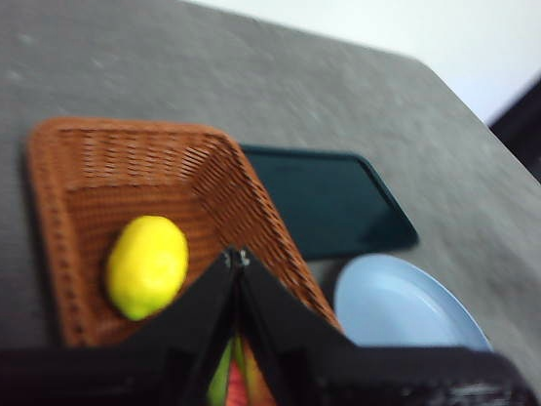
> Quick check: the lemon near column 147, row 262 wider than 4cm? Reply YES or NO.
YES.
